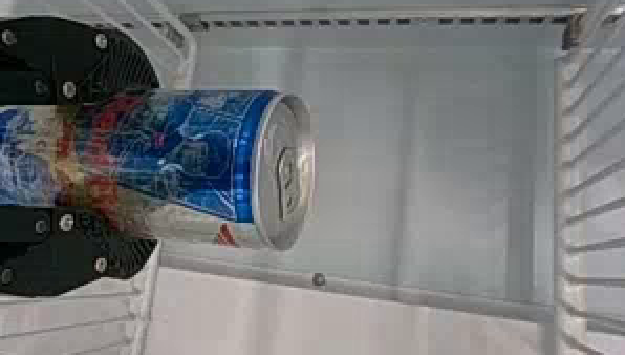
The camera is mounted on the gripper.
Query: Is the surface at [114, 339] more distant from the camera than 60 cm?
Result: No
Query: what depth is the surface at [420, 175] at
Answer in centimetres.
Result: 33.6
Query: Can you tell if the surface at [189, 53] is closer to the camera than the surface at [74, 259]?
Result: No
Query: Tell me the distance between the surface at [74, 259] and the surface at [361, 106]. Answer in centimetres.
Result: 25.5
Query: Taking depth into account, what's the distance between the surface at [68, 316] and the surface at [416, 288]? Answer in centimetres.
Result: 25.6
Query: From the camera, how far is the surface at [361, 106]? Answer in centimetres.
Result: 35.3
Query: Estimate the camera's range to the surface at [416, 288]. Answer in centimetres.
Result: 32.3
